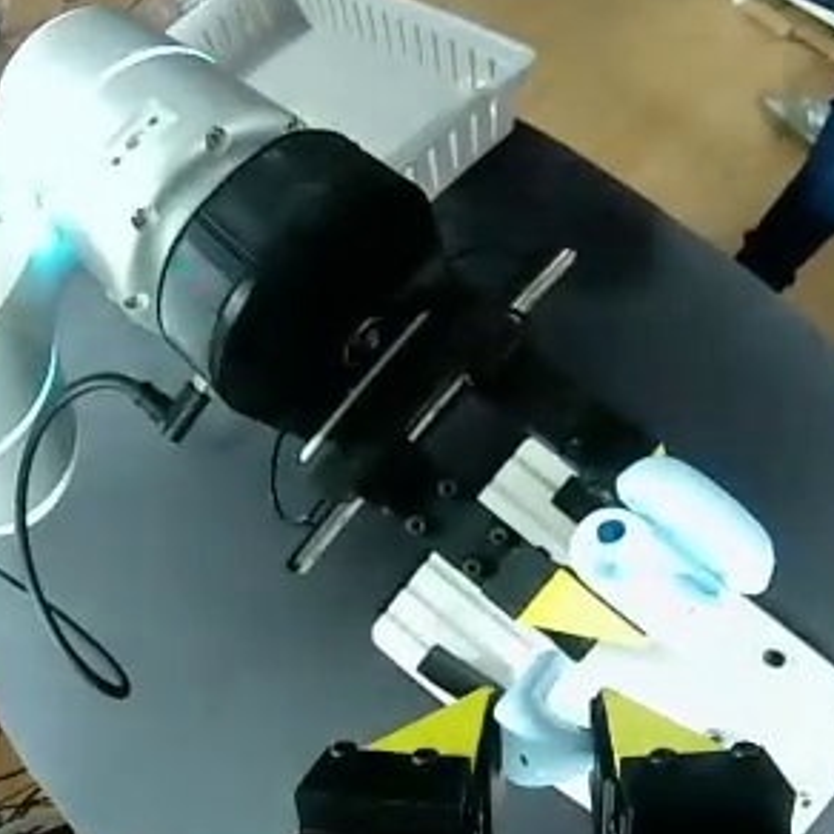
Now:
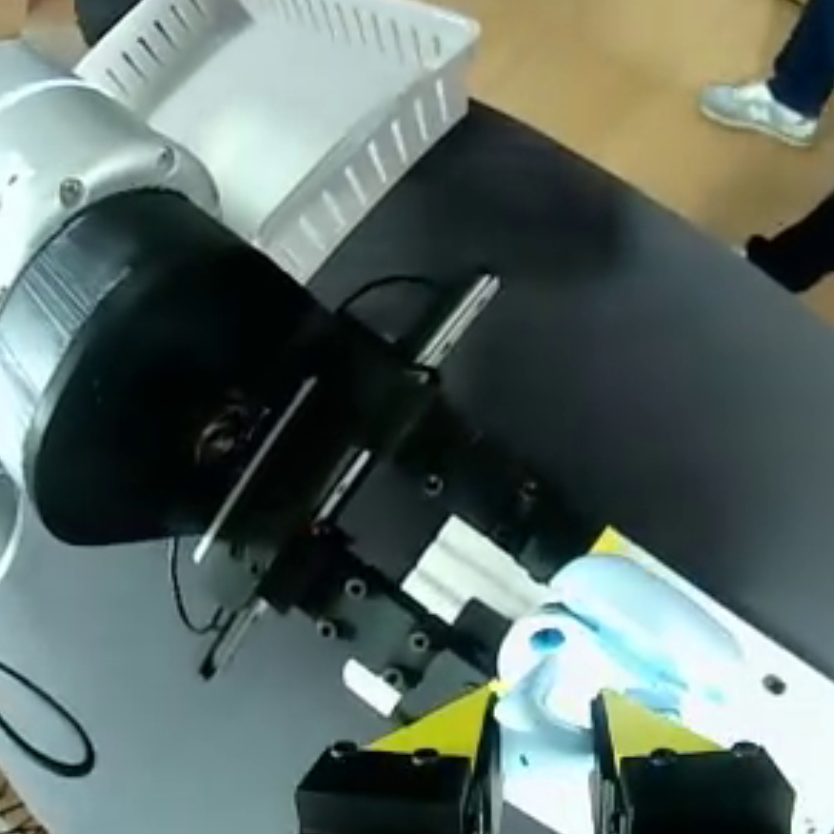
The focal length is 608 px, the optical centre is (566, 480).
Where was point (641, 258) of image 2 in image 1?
[669, 270]
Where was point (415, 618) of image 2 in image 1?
[493, 520]
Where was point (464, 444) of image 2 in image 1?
[546, 379]
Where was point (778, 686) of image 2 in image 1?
[777, 660]
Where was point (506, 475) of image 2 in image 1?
[579, 407]
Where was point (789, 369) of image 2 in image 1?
[796, 378]
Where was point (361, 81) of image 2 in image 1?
[415, 93]
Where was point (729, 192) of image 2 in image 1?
[740, 228]
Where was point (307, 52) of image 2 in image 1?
[364, 62]
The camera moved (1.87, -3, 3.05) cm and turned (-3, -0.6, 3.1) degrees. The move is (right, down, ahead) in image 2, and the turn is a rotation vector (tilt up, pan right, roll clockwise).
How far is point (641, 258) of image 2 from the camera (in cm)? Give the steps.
Match in image 1: (669, 270)
Lens distortion: too large to triangulate
Depth by eye ≈ 35.4 cm
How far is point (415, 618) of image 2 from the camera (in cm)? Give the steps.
Match in image 1: (493, 520)
Lens distortion: small
With the camera's turn undone = (493, 520) rotated by (3, 0.6, -3.1) degrees = (501, 492)
Parallax in y = 492 − 618 = -126 px
Pixels from centre = 492 − 480 = 12 px
Depth = (focal length × move down − pixels from centre × move ahead) ÷ parallax = (608 × (-3) − 12 × 3.05) ÷ (-126) = (-1824 − 36.6) ÷ (-126) = -1860.6 ÷ (-126) = 14.8 cm
